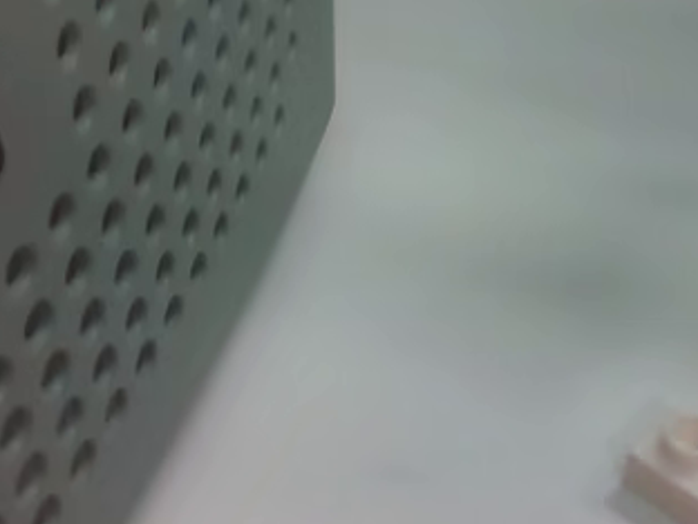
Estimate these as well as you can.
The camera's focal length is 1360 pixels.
Find the distance between the surface at (45, 397) and the camera. In cm, please.
Around 18.9 centimeters.
What is the distance between the camera and the surface at (687, 30) in cm?
Around 33.3 centimeters.
How far does the surface at (573, 101) lie from the point of view of this shot in cm?
Around 31.6 centimeters.
Work out how far the surface at (513, 41) is from the camera's viewpoint. In cm, please.
Around 33.3 centimeters.
Please compute the straight-line distance between the surface at (513, 41) and the surface at (88, 193). In cm, please.
Around 17.0 centimeters.
Guess how far the surface at (88, 193) is from the lens. In cm, please.
Around 18.8 centimeters.
What's the z-distance of the surface at (661, 386) from the camera in cm?
Around 25.8 centimeters.
How far from the camera would you say the surface at (285, 229) is in cm?
Around 29.1 centimeters.
